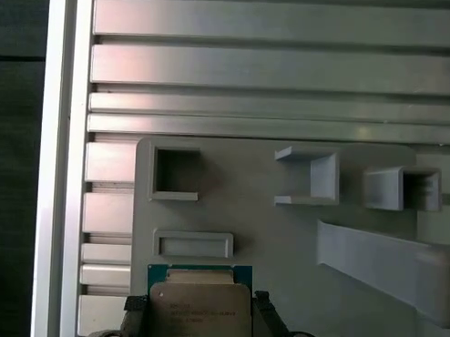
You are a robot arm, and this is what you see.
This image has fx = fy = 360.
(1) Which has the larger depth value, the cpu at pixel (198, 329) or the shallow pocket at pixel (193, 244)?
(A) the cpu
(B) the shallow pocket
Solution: B
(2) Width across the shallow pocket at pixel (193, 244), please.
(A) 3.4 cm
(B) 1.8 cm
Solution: B
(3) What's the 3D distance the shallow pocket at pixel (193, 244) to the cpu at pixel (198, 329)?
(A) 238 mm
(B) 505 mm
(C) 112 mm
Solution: C
